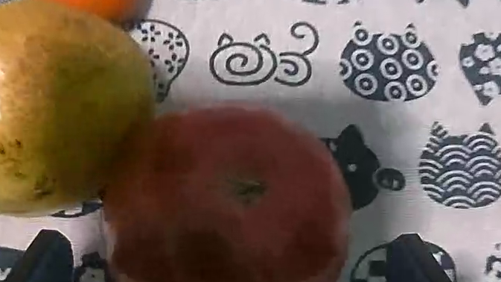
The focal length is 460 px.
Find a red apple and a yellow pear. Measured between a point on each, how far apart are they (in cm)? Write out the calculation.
Red apple: pixel (230, 226), depth ~ 10.1 cm
Yellow pear: pixel (29, 107), depth ~ 11.1 cm
Difference across the image ~ 5.8 cm
Depth difference = 11.1 - 10.1 = 1.0 cm
Distance = sqrt(difference across the image**2 + depth difference**2) = sqrt(5.8**2 + 1.0**2) = 5.9 cm
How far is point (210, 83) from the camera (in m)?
0.176
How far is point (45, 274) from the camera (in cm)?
9.7
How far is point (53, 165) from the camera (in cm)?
11.8
